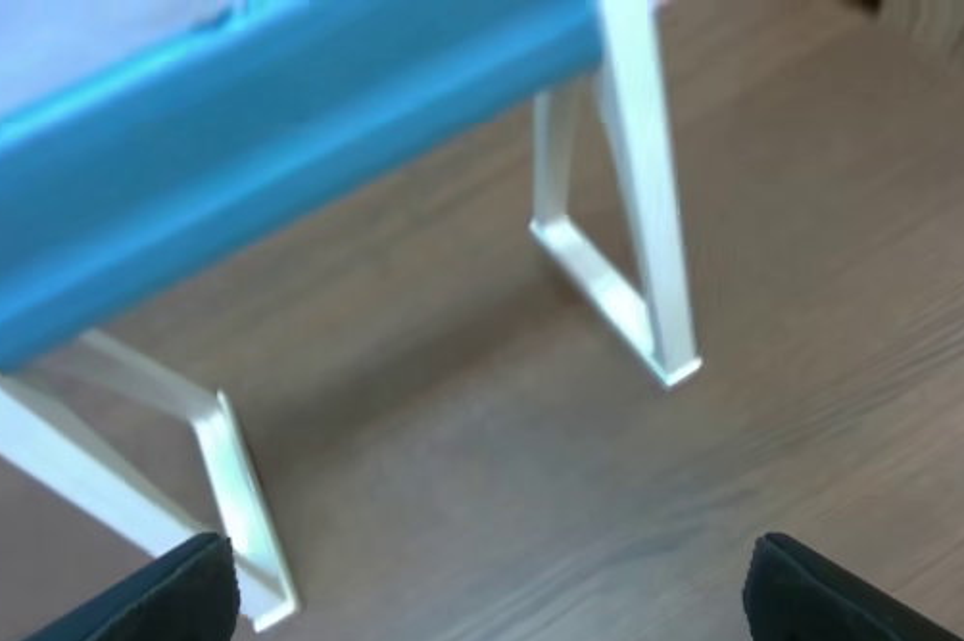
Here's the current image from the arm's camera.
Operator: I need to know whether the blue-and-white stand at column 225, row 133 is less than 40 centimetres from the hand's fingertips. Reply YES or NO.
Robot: YES
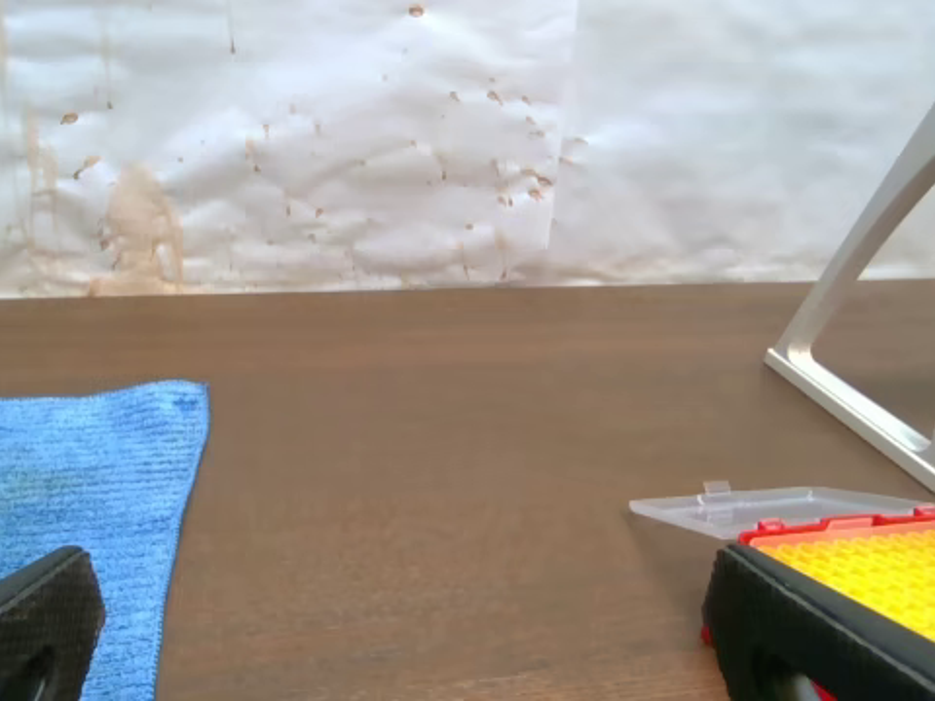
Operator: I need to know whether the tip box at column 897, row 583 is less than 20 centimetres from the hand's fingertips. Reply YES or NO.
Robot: NO
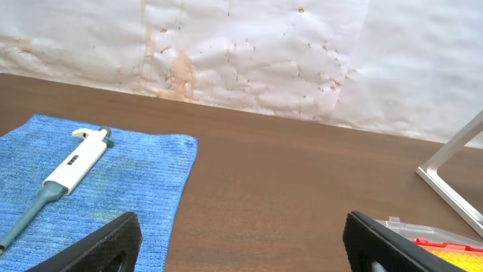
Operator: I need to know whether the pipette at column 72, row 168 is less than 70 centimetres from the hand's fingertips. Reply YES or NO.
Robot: YES
